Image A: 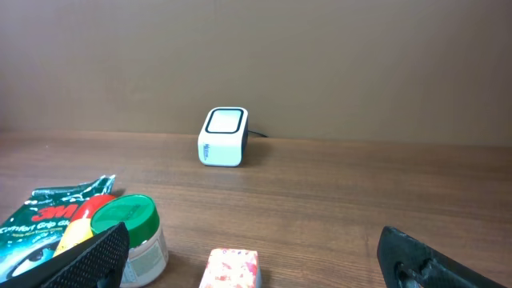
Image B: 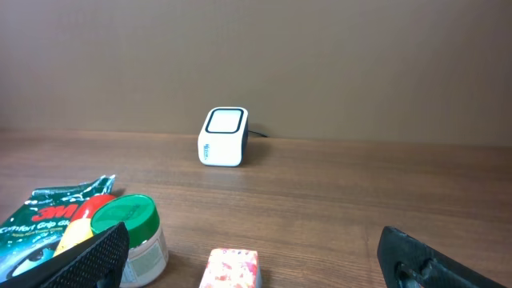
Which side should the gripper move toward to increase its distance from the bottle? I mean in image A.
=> right
